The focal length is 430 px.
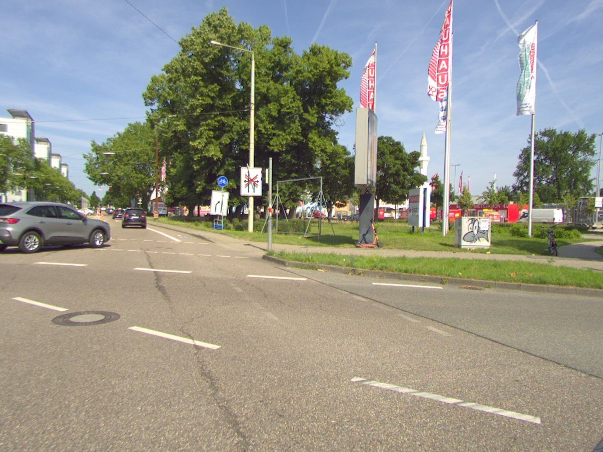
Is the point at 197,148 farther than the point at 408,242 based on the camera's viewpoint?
Yes

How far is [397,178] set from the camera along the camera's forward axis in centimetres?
4184

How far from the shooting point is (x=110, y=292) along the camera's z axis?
24.6 feet

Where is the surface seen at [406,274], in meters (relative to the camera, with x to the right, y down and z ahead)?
(2.57, 1.14, 10.73)

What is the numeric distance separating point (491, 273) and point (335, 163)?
112 feet

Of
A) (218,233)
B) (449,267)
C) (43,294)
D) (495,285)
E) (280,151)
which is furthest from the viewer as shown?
(280,151)

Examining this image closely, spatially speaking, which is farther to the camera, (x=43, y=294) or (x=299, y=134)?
(x=299, y=134)

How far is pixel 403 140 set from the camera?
41585mm

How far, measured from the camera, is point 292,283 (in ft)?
30.4

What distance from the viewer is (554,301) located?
8.06 meters

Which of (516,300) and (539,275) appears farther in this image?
(539,275)

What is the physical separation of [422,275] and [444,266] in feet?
2.06

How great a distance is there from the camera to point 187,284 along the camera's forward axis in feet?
28.3

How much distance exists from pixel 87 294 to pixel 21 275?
2.95 metres

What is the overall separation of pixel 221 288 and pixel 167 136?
5651cm

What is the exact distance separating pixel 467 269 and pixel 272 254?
5981mm

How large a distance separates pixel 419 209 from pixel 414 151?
778 inches

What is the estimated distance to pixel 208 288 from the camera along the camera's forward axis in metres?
8.20

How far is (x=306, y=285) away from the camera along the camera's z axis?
895 centimetres

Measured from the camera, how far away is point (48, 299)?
672 cm

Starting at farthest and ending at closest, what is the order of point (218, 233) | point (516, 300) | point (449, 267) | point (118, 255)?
point (218, 233) → point (118, 255) → point (449, 267) → point (516, 300)

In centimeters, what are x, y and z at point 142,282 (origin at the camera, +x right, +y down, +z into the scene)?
(-323, 111, 858)

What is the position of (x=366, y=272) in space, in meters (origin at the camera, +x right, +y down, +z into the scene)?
(1.66, 1.14, 11.22)
